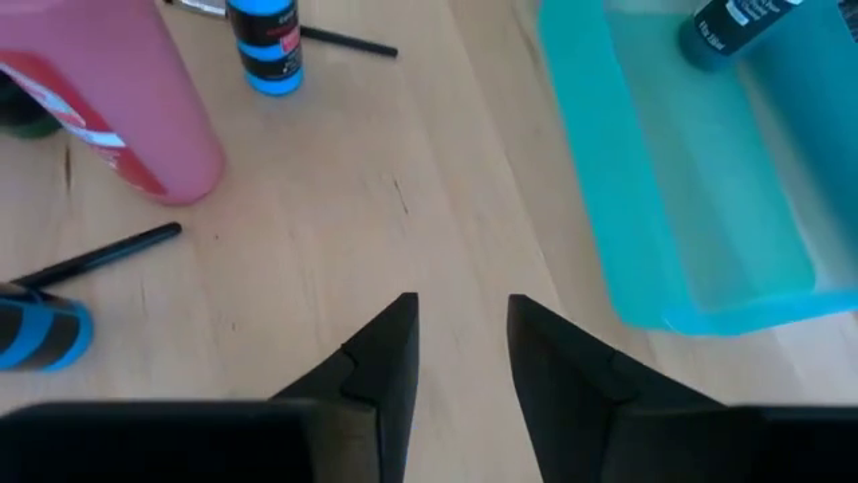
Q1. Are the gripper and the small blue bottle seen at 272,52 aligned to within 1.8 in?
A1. no

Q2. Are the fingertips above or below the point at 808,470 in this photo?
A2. above

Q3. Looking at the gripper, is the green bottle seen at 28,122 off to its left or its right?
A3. left

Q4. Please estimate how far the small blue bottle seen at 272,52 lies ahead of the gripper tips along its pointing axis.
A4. 14.5 cm

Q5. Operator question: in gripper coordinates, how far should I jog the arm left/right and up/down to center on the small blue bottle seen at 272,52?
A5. left: 9.0 cm, up: 6.6 cm

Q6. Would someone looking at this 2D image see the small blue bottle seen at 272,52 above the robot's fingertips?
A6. yes

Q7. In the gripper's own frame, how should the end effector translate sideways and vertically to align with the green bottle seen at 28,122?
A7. left: 20.5 cm, up: 3.4 cm

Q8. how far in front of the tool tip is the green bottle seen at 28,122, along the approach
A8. 12.1 cm

